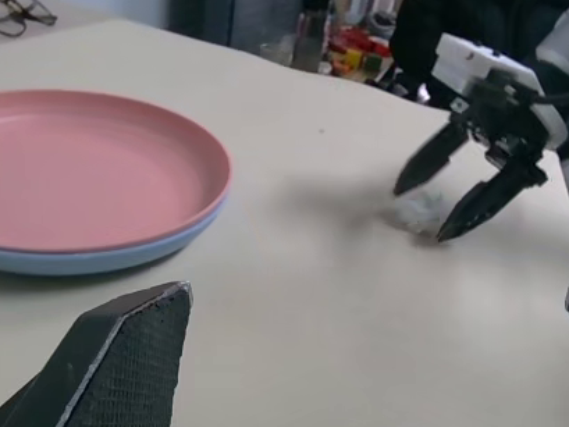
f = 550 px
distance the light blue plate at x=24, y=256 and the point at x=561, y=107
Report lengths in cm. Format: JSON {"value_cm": 32.6}
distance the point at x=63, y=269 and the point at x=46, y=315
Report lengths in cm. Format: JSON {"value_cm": 2.3}
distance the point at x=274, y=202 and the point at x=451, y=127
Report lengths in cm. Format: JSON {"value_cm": 14.0}
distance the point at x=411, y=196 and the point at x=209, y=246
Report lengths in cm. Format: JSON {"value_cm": 18.4}
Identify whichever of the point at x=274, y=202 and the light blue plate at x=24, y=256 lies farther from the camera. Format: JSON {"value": "point at x=274, y=202"}
